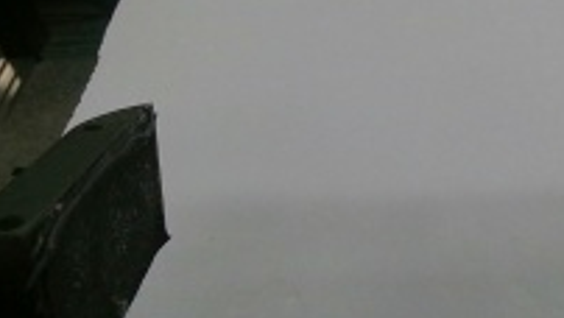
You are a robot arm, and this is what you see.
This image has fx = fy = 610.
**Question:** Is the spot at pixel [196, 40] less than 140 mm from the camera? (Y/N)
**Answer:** N

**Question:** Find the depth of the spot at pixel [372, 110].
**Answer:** 195 mm

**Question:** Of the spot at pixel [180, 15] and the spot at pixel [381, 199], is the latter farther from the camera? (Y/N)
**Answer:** N

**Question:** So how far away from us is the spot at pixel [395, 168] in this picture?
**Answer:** 176 mm

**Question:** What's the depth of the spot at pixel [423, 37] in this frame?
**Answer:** 218 mm

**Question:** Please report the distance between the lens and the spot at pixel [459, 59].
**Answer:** 207 mm

